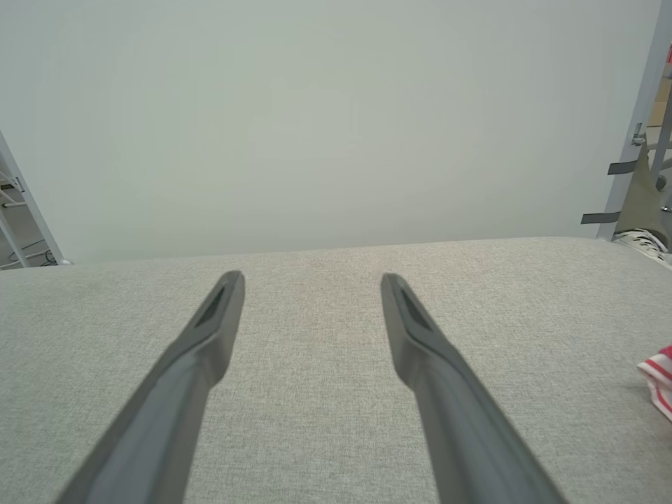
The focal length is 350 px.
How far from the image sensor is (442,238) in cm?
71.9

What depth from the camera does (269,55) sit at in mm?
562

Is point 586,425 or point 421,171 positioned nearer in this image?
point 586,425

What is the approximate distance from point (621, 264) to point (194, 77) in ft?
2.230

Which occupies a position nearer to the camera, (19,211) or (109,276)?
(109,276)

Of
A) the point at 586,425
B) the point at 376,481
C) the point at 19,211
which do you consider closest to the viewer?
the point at 376,481

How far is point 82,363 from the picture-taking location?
0.950ft

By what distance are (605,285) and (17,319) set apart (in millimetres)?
648

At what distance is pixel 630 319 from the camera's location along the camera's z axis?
320 millimetres

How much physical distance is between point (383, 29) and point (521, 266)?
0.414 metres

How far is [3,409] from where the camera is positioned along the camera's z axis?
9.78 inches

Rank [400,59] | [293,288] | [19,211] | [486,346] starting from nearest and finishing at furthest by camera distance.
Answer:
[486,346] → [293,288] → [400,59] → [19,211]

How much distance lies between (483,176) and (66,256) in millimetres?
967

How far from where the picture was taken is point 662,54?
54.7 centimetres

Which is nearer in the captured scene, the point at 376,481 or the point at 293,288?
the point at 376,481

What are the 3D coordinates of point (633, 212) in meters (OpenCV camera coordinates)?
(0.607, -0.081, 0.742)

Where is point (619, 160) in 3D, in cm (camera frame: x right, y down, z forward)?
(49.5, -16.0, 63.3)

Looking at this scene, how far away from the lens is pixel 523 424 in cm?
23.2

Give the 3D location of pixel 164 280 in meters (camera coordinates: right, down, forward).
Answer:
(-0.220, 0.036, 0.419)

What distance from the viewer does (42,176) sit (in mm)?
683

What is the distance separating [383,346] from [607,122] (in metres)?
0.596

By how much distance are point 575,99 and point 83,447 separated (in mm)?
780

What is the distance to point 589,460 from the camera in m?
0.211
